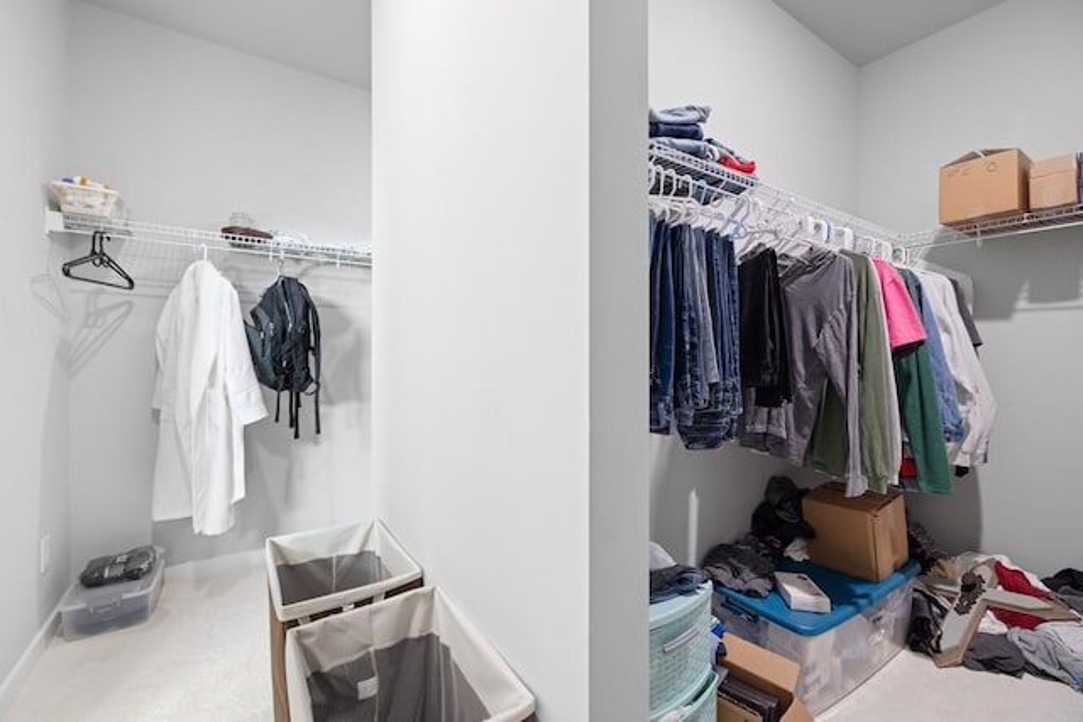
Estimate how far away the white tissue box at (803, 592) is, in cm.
163.9
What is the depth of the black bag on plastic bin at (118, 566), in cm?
206.2
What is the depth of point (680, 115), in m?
1.296
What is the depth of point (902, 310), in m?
1.604
